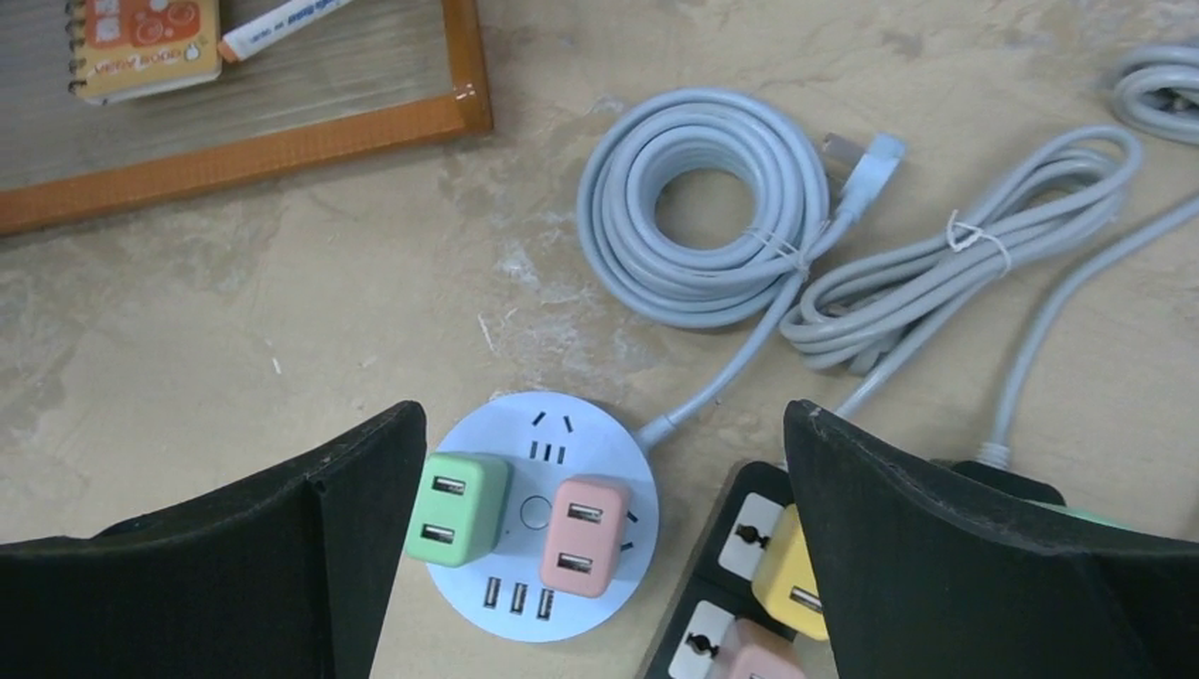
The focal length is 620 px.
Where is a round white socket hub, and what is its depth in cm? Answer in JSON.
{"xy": [560, 439], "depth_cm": 27.5}
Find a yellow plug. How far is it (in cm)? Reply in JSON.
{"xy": [785, 579], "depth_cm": 21.5}
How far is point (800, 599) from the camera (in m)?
0.214
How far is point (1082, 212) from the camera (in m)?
0.271
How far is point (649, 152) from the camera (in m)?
0.283
